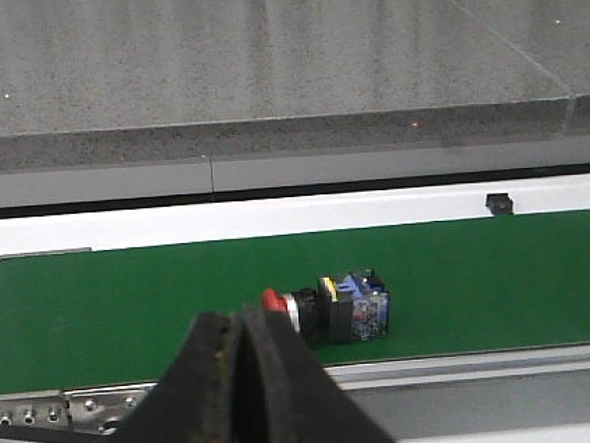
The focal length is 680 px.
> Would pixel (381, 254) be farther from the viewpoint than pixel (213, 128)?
nope
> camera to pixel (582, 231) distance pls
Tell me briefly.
Pixel (582, 231) has a depth from the camera of 55.4cm.
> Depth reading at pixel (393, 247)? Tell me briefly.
Measured from the camera, pixel (393, 247) is 53.8cm away.
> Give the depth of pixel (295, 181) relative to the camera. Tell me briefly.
The z-distance from the camera to pixel (295, 181) is 74.2cm.
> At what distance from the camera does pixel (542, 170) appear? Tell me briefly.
The depth of pixel (542, 170) is 76.8cm.
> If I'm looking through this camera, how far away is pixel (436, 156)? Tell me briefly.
Pixel (436, 156) lies at roughly 73.9cm from the camera.
